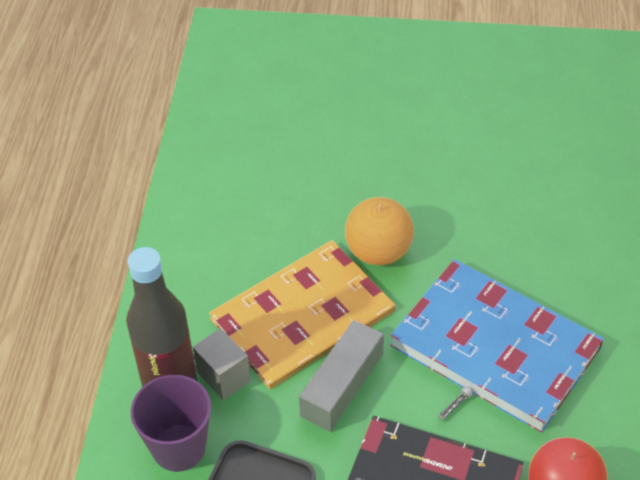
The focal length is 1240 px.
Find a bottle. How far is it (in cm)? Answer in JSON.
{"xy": [157, 322], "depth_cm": 121.2}
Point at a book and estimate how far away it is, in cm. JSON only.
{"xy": [497, 344], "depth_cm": 135.5}
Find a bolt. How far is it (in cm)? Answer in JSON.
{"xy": [456, 403], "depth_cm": 132.1}
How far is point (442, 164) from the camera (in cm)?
155.2
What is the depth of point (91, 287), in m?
2.229
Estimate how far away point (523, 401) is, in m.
1.308
